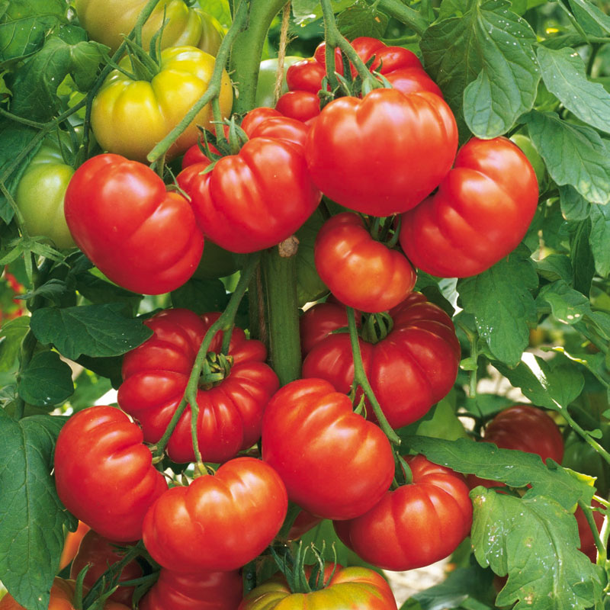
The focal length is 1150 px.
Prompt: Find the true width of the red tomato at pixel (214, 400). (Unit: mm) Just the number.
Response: 89

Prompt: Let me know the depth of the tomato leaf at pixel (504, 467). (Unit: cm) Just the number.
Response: 71.0

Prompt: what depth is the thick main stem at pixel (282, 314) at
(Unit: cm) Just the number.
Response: 71.9

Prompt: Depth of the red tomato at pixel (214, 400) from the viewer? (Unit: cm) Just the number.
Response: 68.0

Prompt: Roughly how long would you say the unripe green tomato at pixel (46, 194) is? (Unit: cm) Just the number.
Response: 6.6

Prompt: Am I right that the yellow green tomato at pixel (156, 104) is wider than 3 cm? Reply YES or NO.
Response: YES

